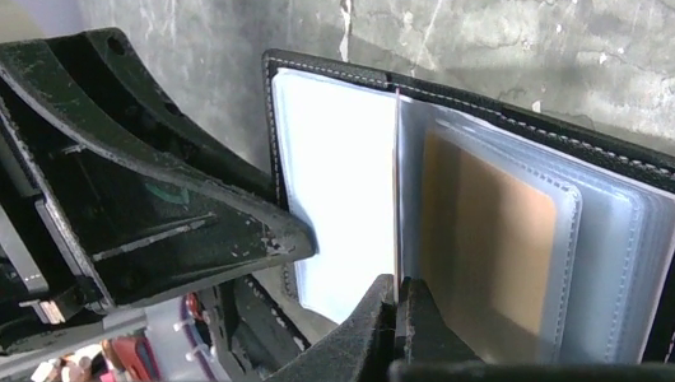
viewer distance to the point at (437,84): 15.2 cm
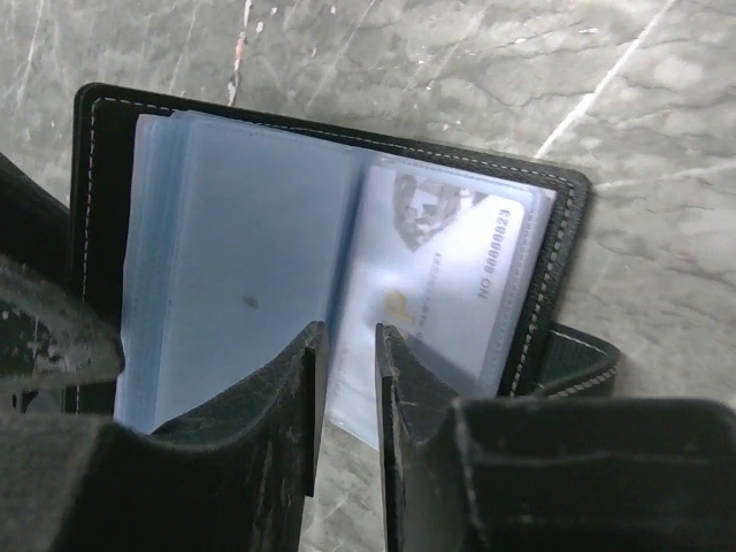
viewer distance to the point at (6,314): 10.5 cm
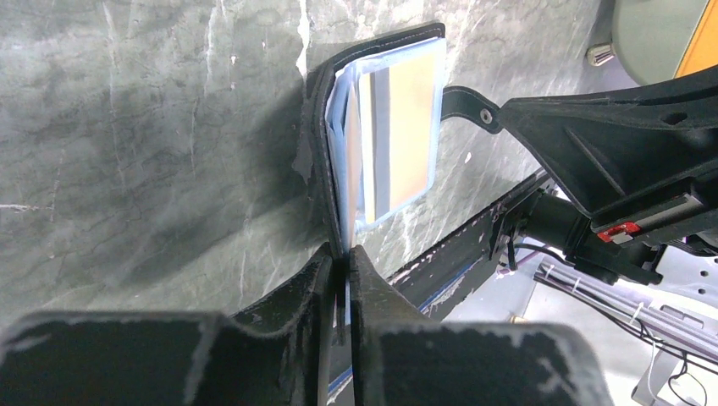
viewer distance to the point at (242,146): 14.4 cm
